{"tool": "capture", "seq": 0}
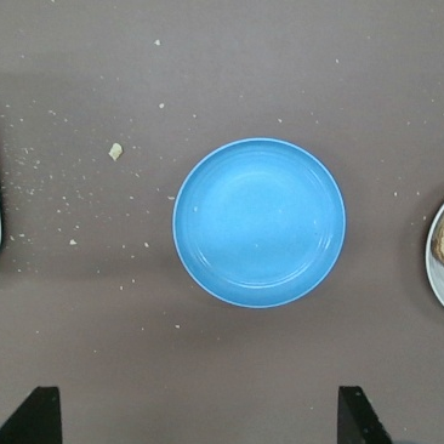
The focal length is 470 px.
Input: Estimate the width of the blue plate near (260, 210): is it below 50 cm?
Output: Yes.
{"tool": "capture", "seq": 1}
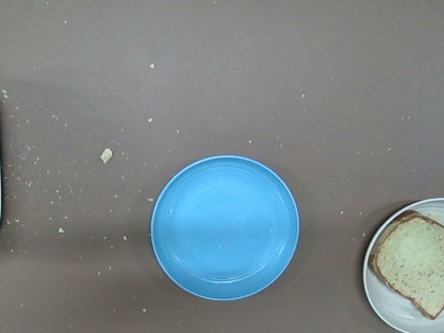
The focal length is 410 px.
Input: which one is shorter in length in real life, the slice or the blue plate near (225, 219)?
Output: The slice.
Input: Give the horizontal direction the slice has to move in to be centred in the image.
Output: Left.
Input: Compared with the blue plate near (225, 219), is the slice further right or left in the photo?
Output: Right.
